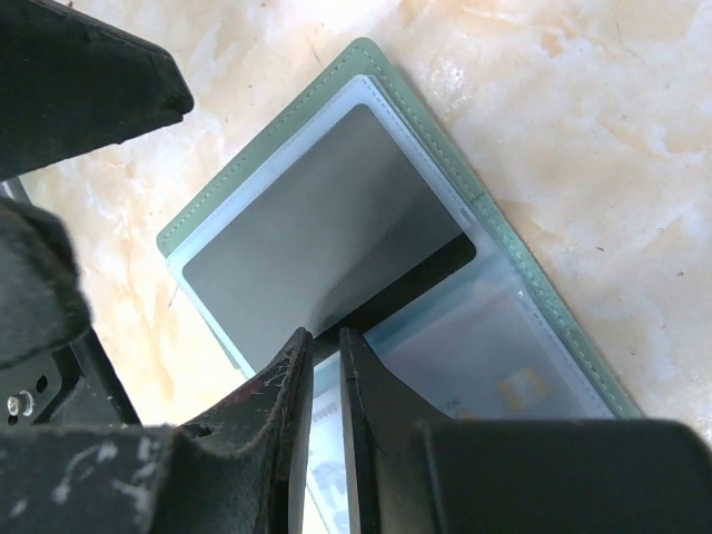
Which has the larger distance to the camera, the dark grey flat rectangle at [314, 245] or the pale whitish thin card at [508, 384]?
=> dark grey flat rectangle
Give me the difference in range between the spot at pixel [197, 94] and the spot at pixel [71, 135], the first being farther. Measure in centimeters. No need to be exact.
=> 9
Estimate, in the real 3D scene, the distance from the dark grey flat rectangle at [314, 245] to the pale whitish thin card at [508, 384]. Measure in centimeters. No need to be exact.
=> 7
